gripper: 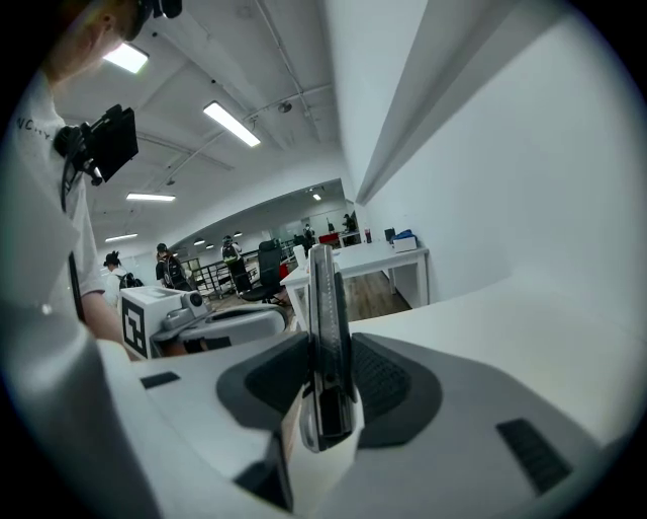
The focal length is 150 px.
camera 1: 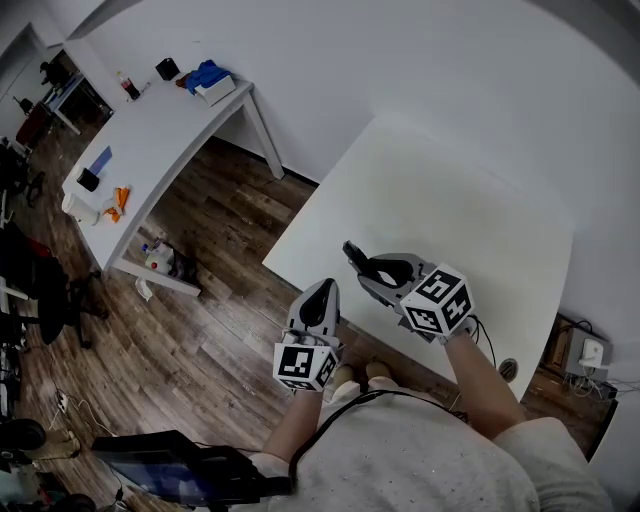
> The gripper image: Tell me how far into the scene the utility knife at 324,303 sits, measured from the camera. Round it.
Roughly 0.1 m
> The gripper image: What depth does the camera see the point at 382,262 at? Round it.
Roughly 0.9 m
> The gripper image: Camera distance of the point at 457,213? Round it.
Roughly 0.5 m
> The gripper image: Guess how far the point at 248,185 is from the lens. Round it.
Roughly 3.5 m
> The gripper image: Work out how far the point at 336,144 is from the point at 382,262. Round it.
Roughly 3.4 m
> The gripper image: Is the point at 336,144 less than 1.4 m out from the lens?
No
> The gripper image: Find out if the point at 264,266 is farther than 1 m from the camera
Yes
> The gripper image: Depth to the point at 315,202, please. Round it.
Roughly 4.5 m
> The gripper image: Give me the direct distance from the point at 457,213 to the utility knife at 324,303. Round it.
Roughly 0.7 m
